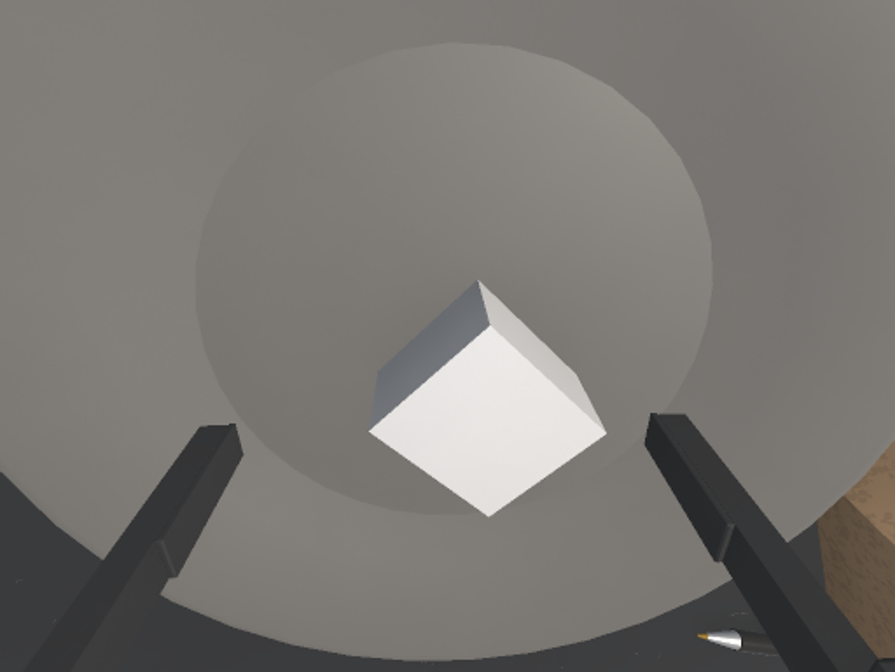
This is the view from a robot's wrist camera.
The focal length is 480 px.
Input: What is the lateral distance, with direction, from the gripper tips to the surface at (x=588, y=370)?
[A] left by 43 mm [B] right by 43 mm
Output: B
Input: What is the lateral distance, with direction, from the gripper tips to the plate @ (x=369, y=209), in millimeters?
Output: Left by 18 mm
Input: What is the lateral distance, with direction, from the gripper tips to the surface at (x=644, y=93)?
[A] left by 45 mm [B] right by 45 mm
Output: B
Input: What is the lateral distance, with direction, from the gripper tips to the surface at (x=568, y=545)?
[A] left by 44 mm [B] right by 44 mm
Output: B
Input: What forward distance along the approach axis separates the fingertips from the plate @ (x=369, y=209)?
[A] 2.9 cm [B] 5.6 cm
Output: A
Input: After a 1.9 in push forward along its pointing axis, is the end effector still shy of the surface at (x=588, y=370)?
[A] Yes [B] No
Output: B
